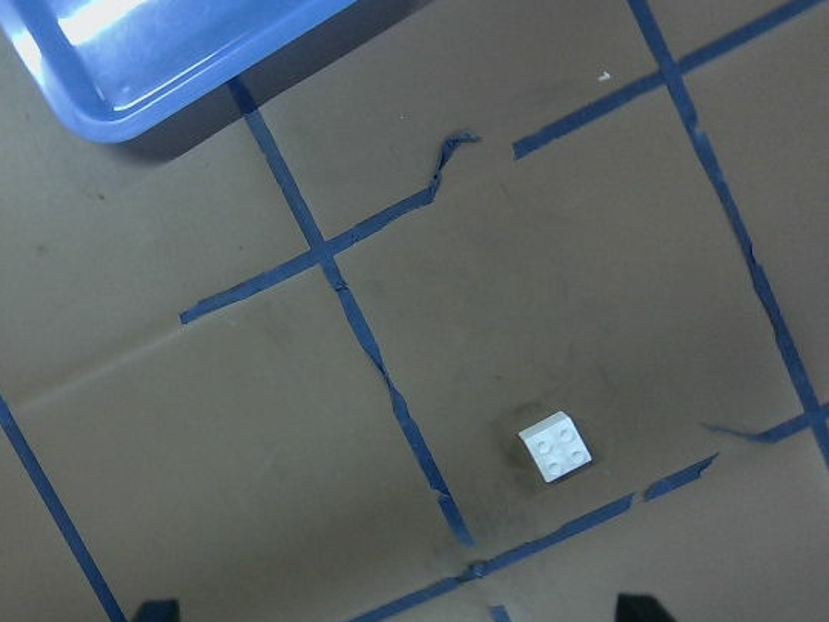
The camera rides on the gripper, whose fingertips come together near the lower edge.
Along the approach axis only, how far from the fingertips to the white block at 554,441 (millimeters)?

285

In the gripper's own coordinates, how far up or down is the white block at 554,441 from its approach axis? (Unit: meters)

down: 0.027

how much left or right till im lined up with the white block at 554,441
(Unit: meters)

right: 0.121

